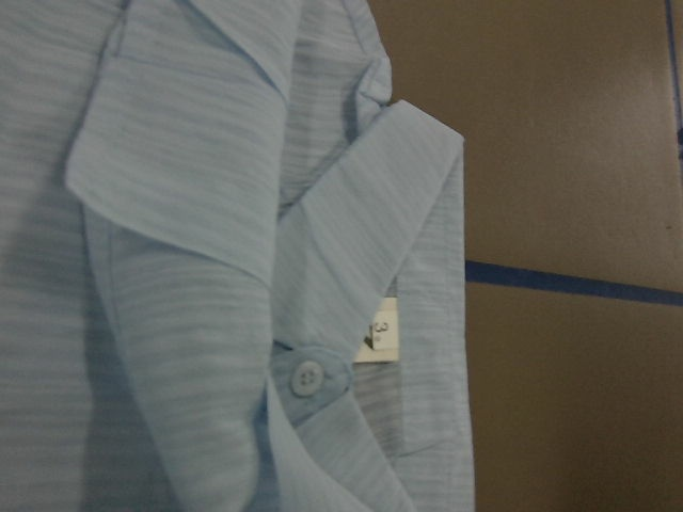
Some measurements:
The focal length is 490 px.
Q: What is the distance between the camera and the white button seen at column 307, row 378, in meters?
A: 0.172 m
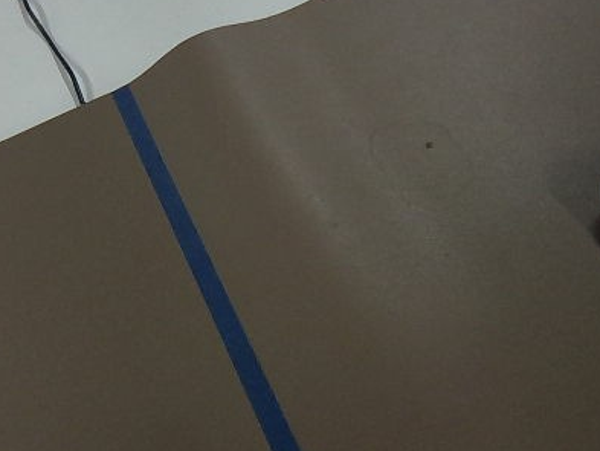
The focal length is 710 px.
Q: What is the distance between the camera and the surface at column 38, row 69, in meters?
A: 0.536 m
